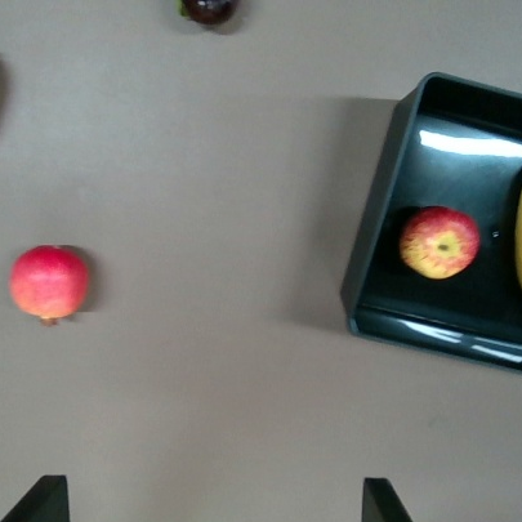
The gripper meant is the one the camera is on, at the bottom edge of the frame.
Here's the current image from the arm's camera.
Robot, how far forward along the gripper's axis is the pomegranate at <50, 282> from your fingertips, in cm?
35.3 centimeters
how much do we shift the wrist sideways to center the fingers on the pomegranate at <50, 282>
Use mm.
Left 191 millimeters
